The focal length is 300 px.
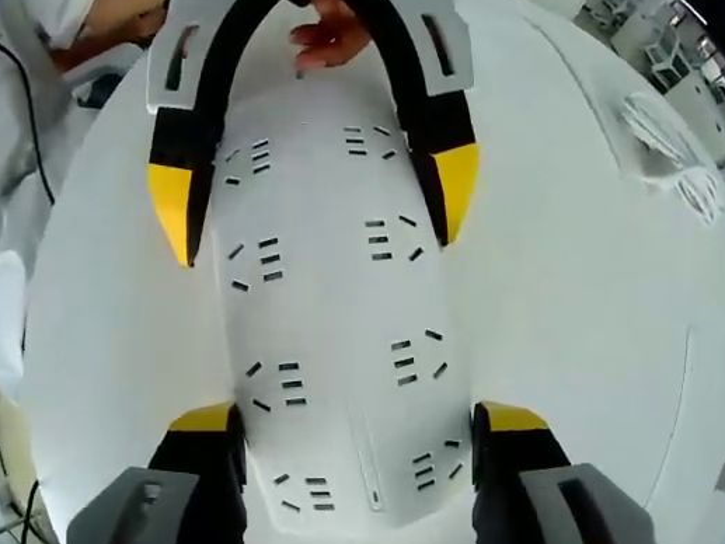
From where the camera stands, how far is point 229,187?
0.361 feet

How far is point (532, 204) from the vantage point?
0.498ft

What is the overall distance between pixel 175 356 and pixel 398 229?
4.68 inches

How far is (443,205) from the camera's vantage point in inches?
4.65

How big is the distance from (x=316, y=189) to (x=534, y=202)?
0.421 feet

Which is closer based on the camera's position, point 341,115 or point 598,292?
point 341,115

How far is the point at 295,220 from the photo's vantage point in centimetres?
10.8

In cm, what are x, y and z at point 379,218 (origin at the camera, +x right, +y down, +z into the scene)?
(0.6, -2.0, 11.0)

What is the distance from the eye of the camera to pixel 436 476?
0.094m

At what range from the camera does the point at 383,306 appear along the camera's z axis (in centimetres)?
10.6

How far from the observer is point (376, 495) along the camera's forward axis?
0.087 m

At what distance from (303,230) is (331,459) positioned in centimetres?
8.5

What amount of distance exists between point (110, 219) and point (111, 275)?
36 mm

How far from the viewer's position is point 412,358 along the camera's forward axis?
0.340ft

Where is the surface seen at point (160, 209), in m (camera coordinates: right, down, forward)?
(-0.078, -0.025, 0.094)

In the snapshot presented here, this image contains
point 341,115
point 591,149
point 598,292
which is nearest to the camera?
point 341,115

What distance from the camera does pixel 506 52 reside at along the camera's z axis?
0.186 m

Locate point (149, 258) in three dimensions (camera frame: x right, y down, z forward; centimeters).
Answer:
(-11.2, -0.8, 12.7)

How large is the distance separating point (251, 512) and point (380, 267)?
138 mm

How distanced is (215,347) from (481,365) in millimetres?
127

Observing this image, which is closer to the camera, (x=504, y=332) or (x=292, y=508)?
(x=292, y=508)

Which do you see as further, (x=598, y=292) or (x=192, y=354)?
(x=598, y=292)

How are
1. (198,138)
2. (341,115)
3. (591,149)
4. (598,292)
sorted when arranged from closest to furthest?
(198,138), (341,115), (598,292), (591,149)
